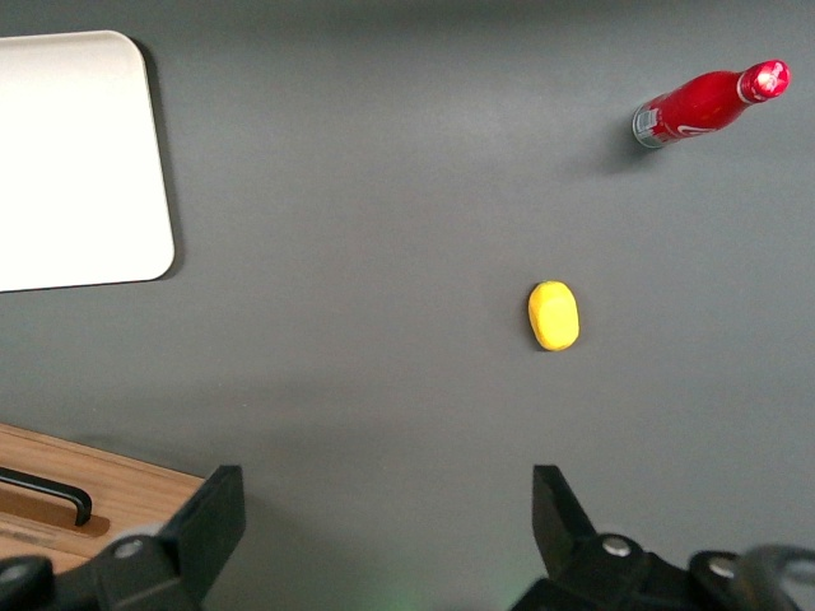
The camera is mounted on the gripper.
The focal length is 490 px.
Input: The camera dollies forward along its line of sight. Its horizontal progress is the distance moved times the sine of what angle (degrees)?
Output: 9
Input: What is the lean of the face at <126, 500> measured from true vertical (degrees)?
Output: 5
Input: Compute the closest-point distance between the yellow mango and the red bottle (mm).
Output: 171
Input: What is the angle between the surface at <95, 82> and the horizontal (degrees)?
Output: 2
